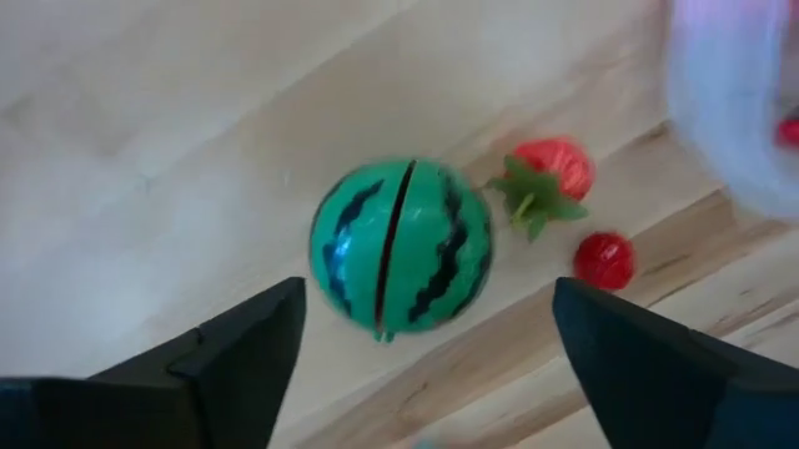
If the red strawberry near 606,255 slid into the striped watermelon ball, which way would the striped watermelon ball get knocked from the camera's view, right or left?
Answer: left
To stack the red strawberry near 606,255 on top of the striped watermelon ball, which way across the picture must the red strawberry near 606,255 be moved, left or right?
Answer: left
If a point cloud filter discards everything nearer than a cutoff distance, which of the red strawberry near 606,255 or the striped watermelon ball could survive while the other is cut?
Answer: the red strawberry
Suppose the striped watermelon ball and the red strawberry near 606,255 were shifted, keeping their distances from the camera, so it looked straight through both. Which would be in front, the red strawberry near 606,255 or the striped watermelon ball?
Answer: the striped watermelon ball
